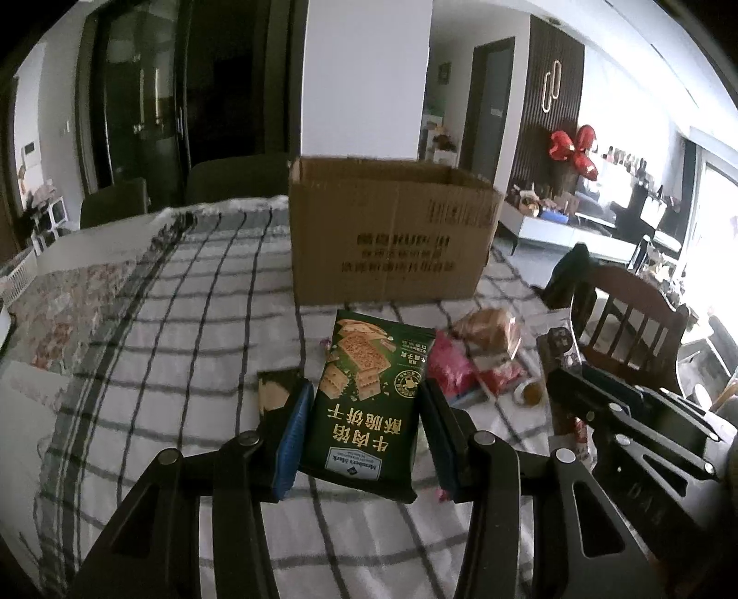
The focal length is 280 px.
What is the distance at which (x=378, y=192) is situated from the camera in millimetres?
250

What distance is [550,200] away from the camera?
77.53 inches

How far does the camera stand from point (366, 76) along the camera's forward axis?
996 mm

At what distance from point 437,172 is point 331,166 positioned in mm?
156

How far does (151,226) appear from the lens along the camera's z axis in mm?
533

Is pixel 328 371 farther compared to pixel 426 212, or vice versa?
pixel 426 212

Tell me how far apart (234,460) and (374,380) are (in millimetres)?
66

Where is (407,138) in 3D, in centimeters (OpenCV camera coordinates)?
(21.2, -88.2, 122.6)

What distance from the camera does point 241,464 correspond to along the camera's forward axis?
65 millimetres

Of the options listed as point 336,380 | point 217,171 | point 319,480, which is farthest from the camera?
point 217,171

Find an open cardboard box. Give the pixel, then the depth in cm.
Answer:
(392, 231), 27.9 cm

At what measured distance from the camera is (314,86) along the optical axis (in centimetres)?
100.5

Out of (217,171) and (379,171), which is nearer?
(379,171)

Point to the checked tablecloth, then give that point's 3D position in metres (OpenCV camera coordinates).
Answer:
(185, 323), at (-0.219, 0.012, 0.295)

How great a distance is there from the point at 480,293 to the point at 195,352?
0.371m

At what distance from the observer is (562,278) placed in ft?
1.443

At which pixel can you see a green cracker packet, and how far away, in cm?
(369,392), 11.3 cm

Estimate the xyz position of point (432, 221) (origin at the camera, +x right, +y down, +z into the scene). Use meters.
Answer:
(0.069, -0.095, 0.277)

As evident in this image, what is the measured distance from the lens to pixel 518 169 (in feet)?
6.609

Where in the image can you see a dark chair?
[116,203]

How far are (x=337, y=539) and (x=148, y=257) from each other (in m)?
0.539
